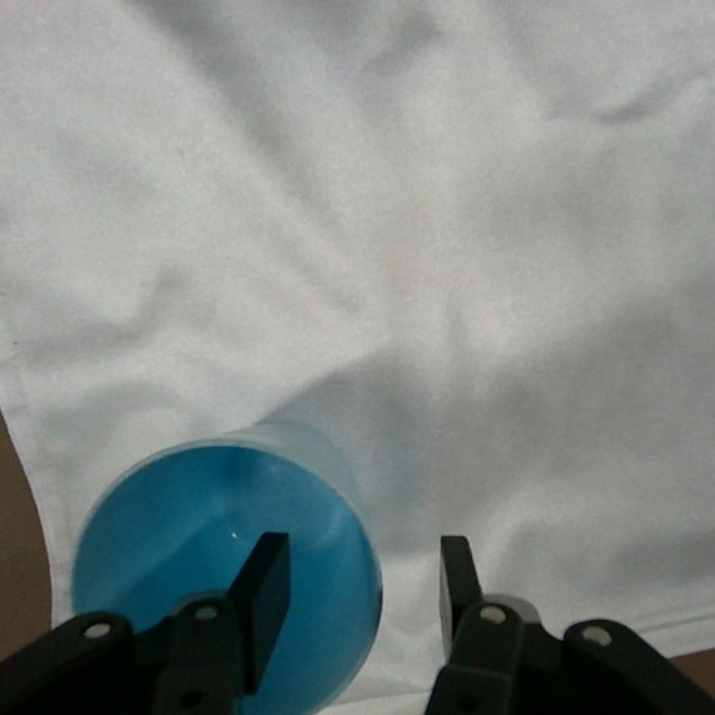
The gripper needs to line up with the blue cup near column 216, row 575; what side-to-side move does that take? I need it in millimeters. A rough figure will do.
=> 52 millimeters left
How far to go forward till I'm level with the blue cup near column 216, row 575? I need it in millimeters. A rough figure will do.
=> 30 millimeters
